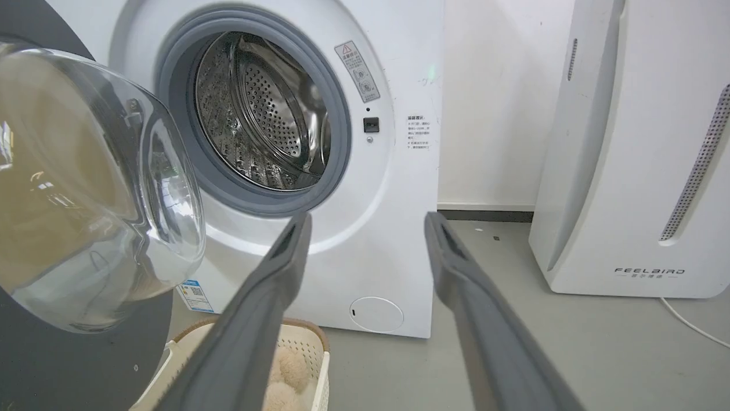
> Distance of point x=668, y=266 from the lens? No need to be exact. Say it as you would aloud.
twenty-three inches
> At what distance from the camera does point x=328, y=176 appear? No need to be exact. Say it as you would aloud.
eighteen inches
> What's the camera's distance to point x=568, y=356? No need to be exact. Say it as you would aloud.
twenty-two inches
